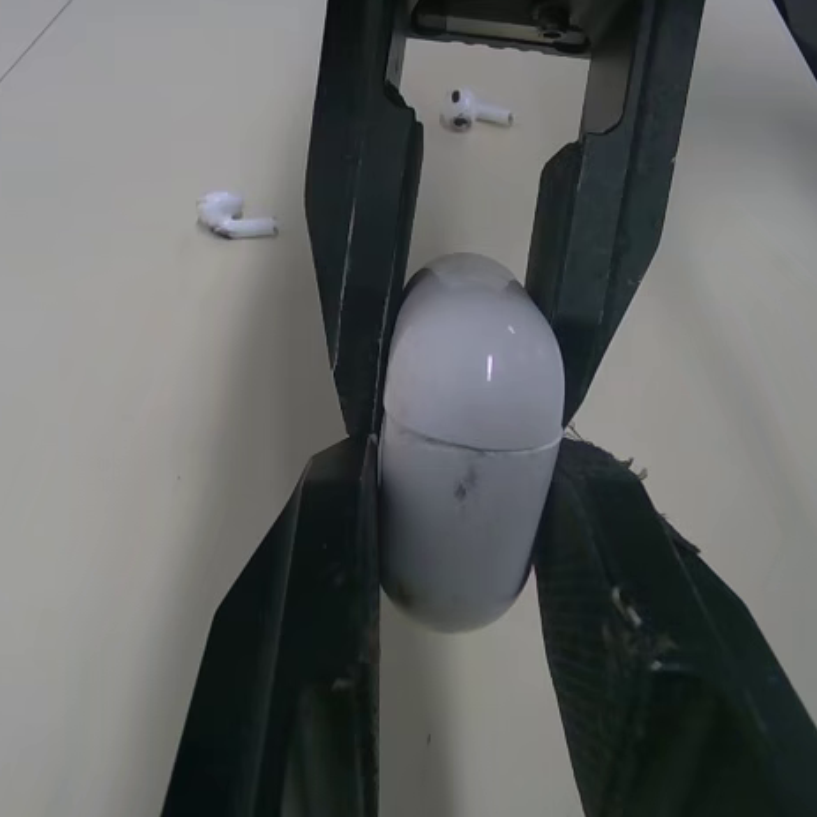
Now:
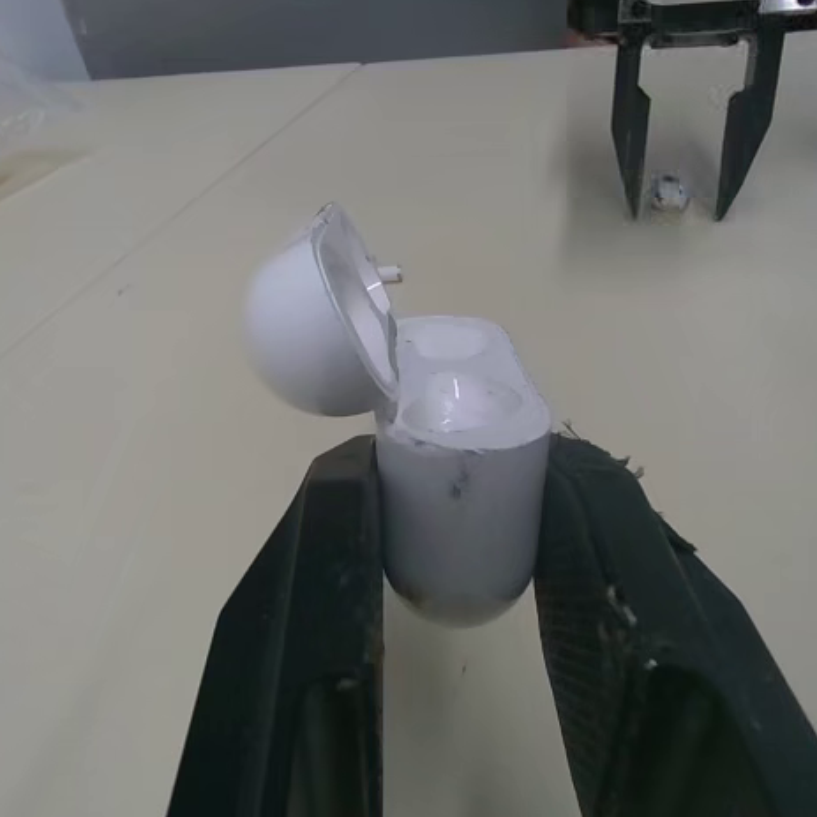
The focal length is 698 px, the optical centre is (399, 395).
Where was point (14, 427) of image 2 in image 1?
out of view
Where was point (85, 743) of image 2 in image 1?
out of view
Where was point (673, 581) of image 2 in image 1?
on the gripper
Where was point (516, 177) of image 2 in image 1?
hidden
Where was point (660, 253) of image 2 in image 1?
hidden
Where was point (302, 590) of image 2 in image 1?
on the gripper
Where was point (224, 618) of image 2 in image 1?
on the gripper
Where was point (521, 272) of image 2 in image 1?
hidden
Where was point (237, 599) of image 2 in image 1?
on the gripper
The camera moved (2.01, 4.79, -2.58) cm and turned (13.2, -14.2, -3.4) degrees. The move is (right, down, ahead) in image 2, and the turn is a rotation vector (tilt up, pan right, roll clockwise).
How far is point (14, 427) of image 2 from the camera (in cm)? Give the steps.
In image 1: out of view, so can't triangulate
Depth by eye ≈ 24.5 cm
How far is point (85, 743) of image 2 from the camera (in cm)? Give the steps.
In image 1: out of view, so can't triangulate
Depth by eye ≈ 15.0 cm
